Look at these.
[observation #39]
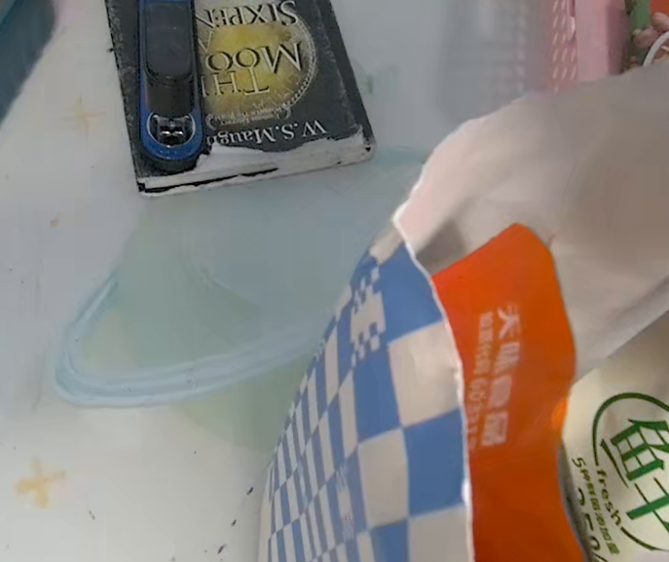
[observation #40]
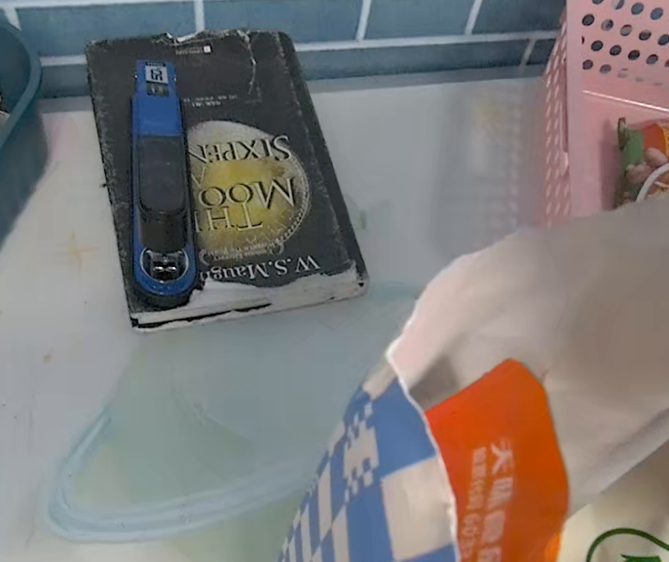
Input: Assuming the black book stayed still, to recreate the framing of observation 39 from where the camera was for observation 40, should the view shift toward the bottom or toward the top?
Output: Toward the bottom.
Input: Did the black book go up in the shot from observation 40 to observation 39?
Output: Yes.
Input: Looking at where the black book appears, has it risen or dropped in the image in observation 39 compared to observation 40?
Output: Risen.
